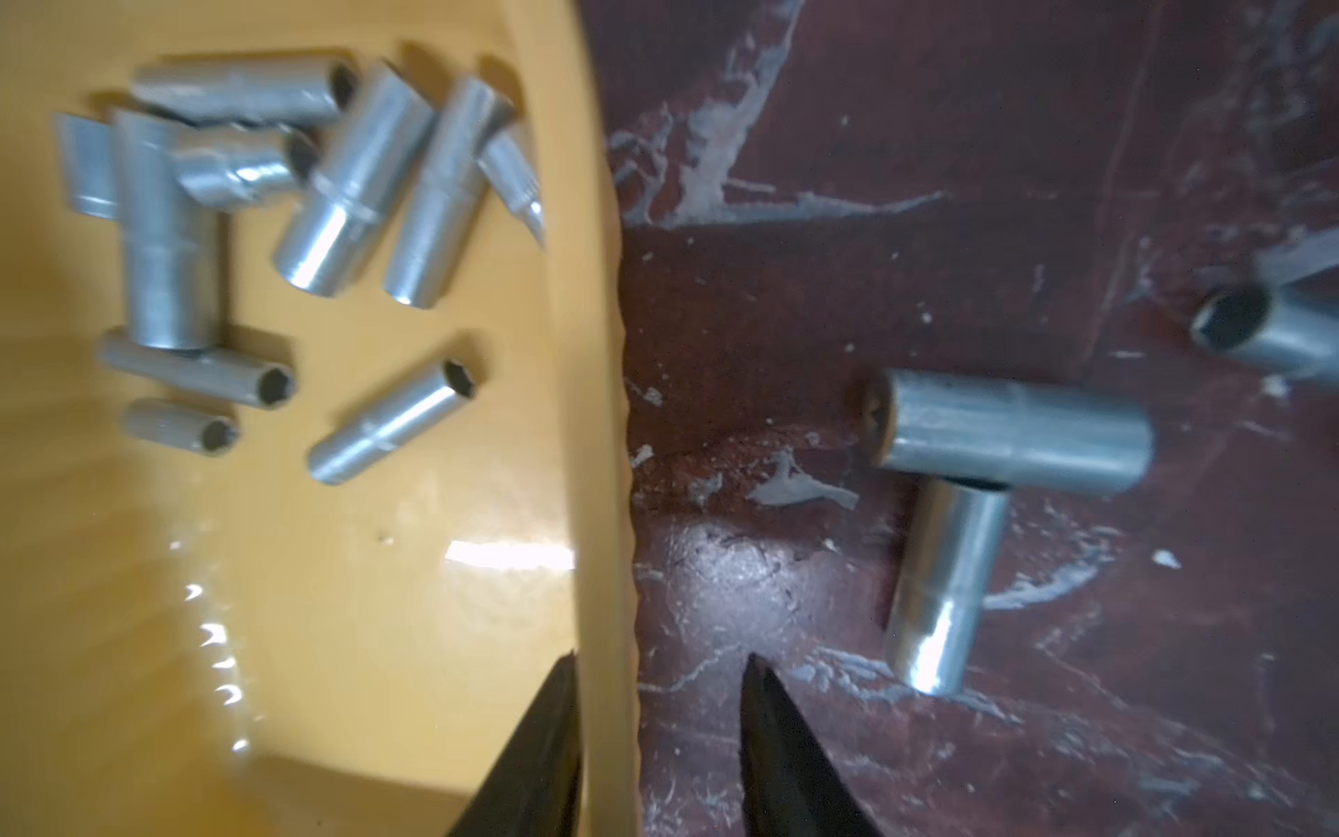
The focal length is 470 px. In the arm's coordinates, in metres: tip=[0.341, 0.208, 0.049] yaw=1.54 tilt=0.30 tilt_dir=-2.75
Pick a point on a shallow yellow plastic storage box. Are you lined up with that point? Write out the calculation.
Shallow yellow plastic storage box: pixel (281, 649)
Where the gripper would land: (676, 585)
Gap right in the image ≈ -0.125 m
Gap up in the image ≈ -0.031 m
Image right, in the arm's axes = (cos(yaw), sin(yaw)) = (cos(1.54), sin(1.54)) = (0.031, 1.000)
Image up, in the arm's axes = (-sin(yaw), cos(yaw)) = (-1.000, 0.031)
Move = gap right × image right + gap up × image up = -0.125 × (0.031, 1.000) + (-0.031) × (-1.000, 0.031) = (0.027, -0.126) m
Target = tip + move = (0.341, 0.208) + (0.027, -0.126) = (0.368, 0.082) m
Length of the move = √(0.027² + (-0.126)²) = 0.129 m
Lined up (within 0.02 m)? 0.129 ≥ 0.02, so no
